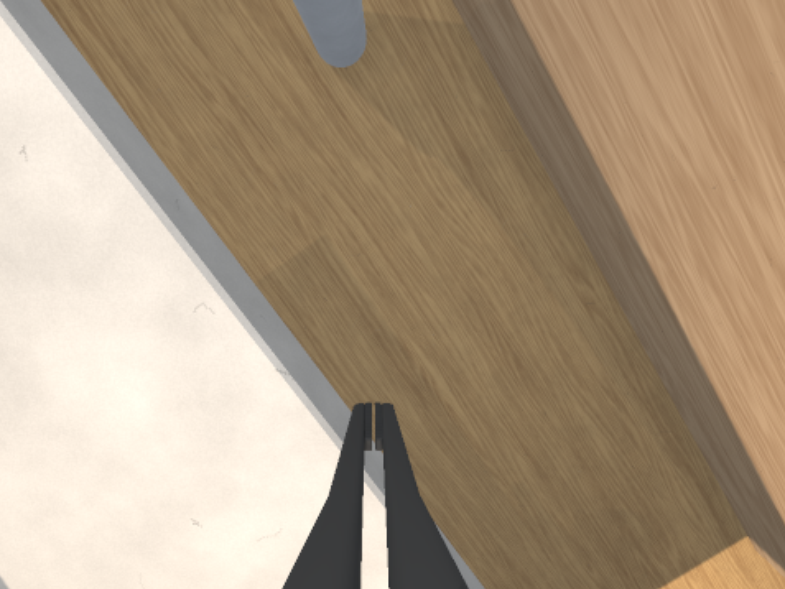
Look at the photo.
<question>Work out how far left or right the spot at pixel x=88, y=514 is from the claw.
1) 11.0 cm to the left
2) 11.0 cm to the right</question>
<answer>1)</answer>
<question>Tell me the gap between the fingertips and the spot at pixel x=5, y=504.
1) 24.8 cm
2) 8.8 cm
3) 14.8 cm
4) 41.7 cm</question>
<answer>3)</answer>
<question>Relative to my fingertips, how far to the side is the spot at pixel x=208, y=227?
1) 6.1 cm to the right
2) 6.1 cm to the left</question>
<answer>2)</answer>
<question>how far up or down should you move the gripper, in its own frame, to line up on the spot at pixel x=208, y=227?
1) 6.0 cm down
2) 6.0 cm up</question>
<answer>2)</answer>
